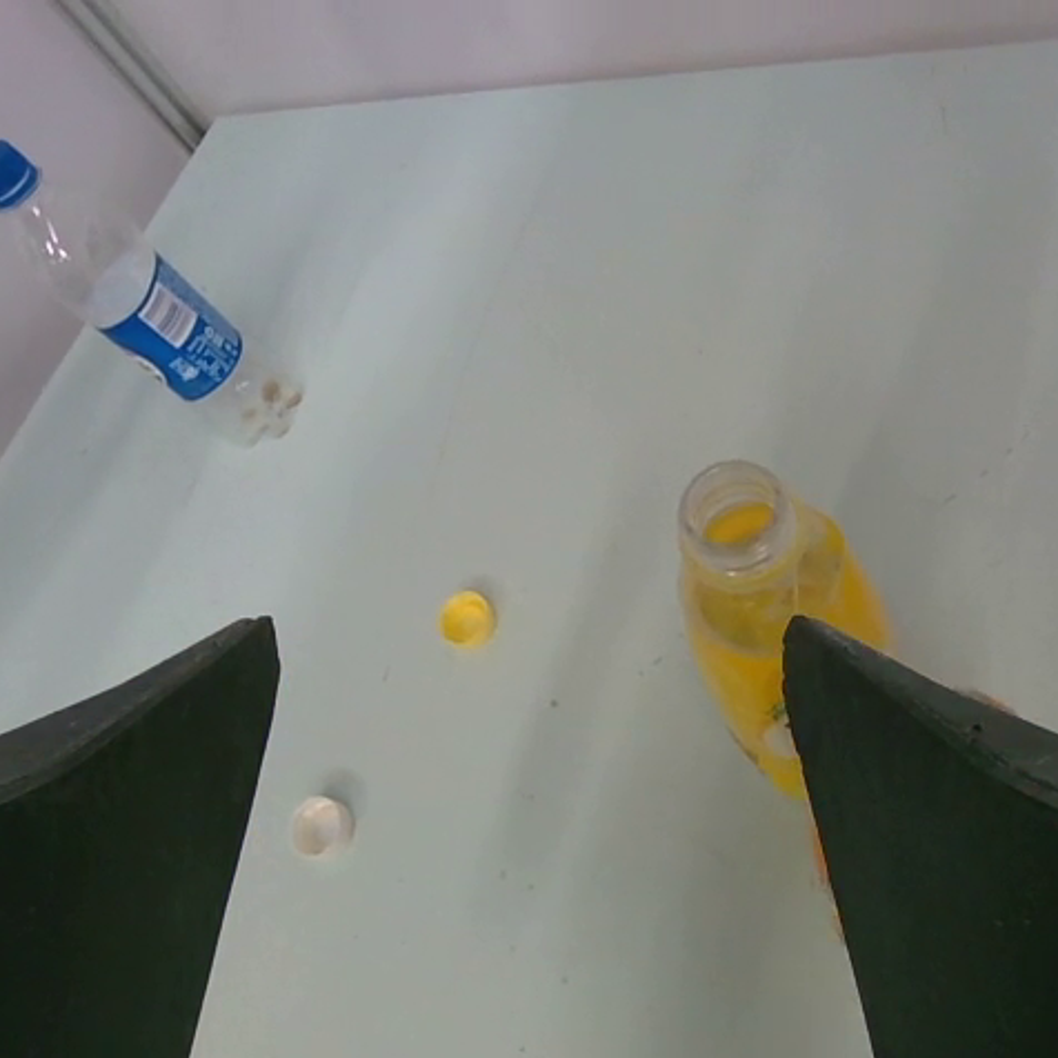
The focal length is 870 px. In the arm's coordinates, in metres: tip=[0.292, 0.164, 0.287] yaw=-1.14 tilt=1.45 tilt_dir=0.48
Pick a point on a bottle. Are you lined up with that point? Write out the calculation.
Bottle: at (83, 245)
Where the gripper would land if it went straight down: (793, 891)
Gap right in the image ≈ -0.295 m
Gap up in the image ≈ 0.319 m
Image right, in the arm's axes = (cos(yaw), sin(yaw)) = (cos(-1.14), sin(-1.14)) = (0.418, -0.909)
Image up, in the arm's axes = (-sin(yaw), cos(yaw)) = (0.909, 0.418)
Move = gap right × image right + gap up × image up = -0.295 × (0.418, -0.909) + 0.319 × (0.909, 0.418) = (0.167, 0.401) m
Target = tip + move = (0.292, 0.164) + (0.167, 0.401) = (0.459, 0.565) m
Distance to move = √(0.167² + 0.401²) = 0.434 m
Lined up (within 0.02 m)? 0.434 ≥ 0.02, so no
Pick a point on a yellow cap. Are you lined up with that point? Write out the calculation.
Yellow cap: at (467, 616)
Where the gripper would land if it went straight down: (793, 891)
Gap right in the image ≈ -0.149 m
Gap up in the image ≈ 0.150 m
Image right, in the arm's axes = (cos(yaw), sin(yaw)) = (cos(-1.14), sin(-1.14)) = (0.418, -0.909)
Image up, in the arm's axes = (-sin(yaw), cos(yaw)) = (0.909, 0.418)
Move = gap right × image right + gap up × image up = -0.149 × (0.418, -0.909) + 0.150 × (0.909, 0.418) = (0.074, 0.198) m
Target = tip + move = (0.292, 0.164) + (0.074, 0.198) = (0.366, 0.362) m
Distance to move = √(0.074² + 0.198²) = 0.211 m
Lined up (within 0.02 m)? 0.211 ≥ 0.02, so no
